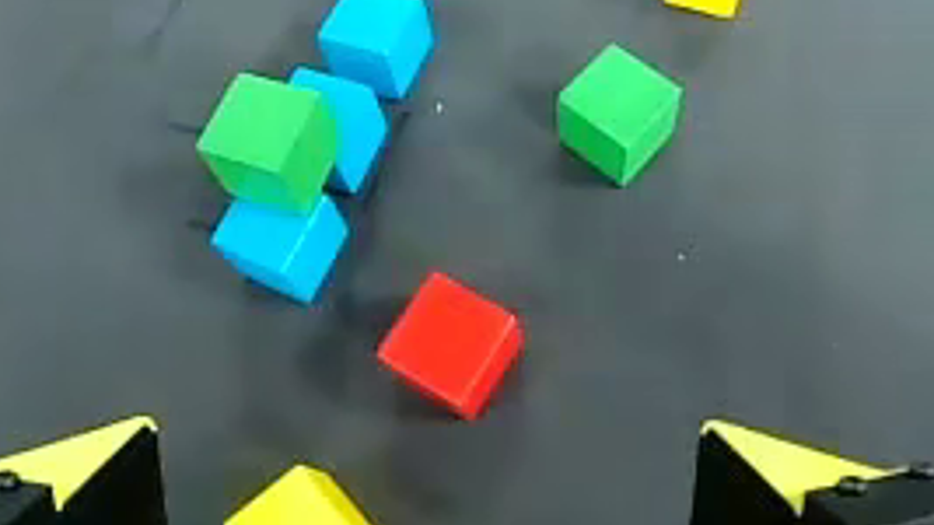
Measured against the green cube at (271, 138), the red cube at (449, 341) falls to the right in the image.
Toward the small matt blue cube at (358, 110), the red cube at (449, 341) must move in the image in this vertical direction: up.
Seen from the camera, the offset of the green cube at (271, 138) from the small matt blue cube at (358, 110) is 2.2 cm to the left, 1.1 cm down and 3.8 cm back.
